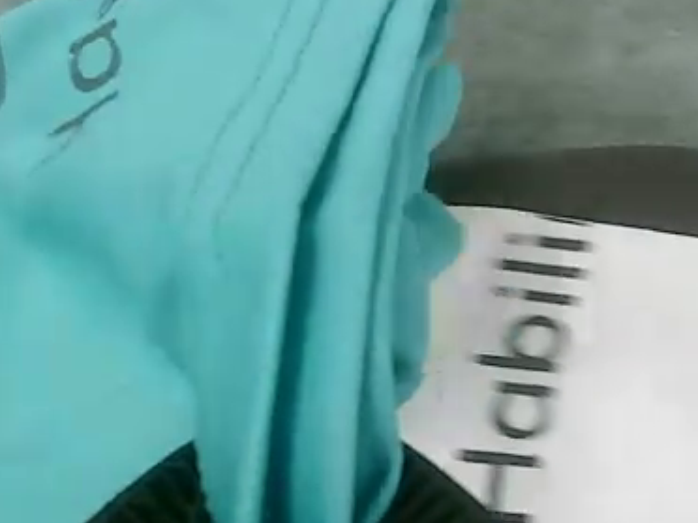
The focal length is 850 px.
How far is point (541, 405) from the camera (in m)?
0.23
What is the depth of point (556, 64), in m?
0.24
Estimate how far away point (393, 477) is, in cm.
11.6
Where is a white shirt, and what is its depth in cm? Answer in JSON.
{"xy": [672, 458], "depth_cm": 23.8}
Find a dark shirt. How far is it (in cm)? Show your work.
Position in the image: (635, 195)
Opposite edges: (621, 225), (632, 145)
Span in the image = √((632 - 621)² + (225 - 145)²) = 81 px
Real span ≈ 2.3 cm
Depth = focal length × real span / span in the image = 850 × 2.3 / 81 = 24.1 cm
